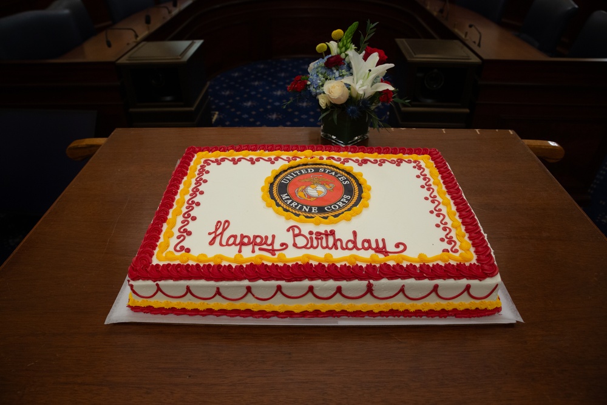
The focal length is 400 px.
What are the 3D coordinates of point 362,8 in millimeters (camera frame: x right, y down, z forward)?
(687, -2271, 4688)

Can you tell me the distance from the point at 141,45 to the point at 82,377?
2355mm

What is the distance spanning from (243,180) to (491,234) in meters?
0.75

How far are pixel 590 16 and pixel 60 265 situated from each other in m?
3.36

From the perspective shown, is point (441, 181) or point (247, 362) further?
point (441, 181)

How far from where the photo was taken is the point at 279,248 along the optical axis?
0.96 metres

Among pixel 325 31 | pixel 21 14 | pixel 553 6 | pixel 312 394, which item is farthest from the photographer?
pixel 325 31

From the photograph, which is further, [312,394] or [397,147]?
[397,147]

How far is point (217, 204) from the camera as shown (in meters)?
1.10

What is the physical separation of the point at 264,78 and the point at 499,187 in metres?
3.66

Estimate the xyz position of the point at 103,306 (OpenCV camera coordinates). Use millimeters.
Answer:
(-488, 255, 976)

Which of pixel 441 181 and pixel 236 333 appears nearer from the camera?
pixel 236 333

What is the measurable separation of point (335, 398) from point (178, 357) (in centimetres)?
35

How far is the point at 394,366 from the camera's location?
2.79 ft

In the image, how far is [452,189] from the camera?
3.84 ft

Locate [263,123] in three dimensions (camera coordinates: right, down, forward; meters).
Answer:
(-0.37, -0.72, 3.67)

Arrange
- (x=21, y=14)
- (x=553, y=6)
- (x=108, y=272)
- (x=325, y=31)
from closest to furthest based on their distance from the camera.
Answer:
1. (x=108, y=272)
2. (x=21, y=14)
3. (x=553, y=6)
4. (x=325, y=31)

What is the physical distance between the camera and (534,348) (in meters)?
0.88

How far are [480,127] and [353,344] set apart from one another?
2.20 metres

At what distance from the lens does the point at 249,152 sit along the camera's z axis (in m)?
1.34

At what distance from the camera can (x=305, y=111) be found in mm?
3826

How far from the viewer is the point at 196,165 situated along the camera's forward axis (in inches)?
50.8

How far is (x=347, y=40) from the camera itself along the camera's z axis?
4.76 feet
